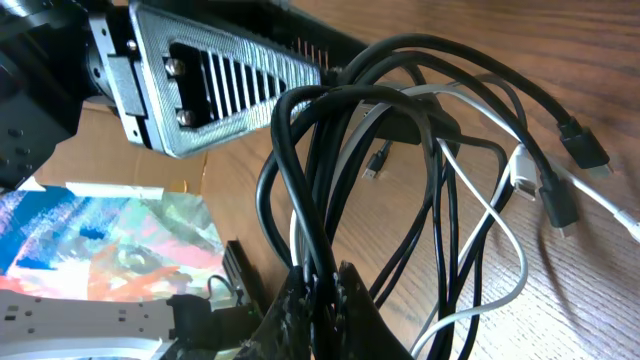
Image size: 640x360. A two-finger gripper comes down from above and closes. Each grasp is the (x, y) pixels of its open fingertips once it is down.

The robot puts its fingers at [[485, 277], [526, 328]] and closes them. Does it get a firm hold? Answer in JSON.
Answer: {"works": true}

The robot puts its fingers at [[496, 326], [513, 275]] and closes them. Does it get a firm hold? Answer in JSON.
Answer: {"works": false, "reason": "slips"}

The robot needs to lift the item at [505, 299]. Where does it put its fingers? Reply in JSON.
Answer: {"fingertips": [[465, 294], [558, 311]]}

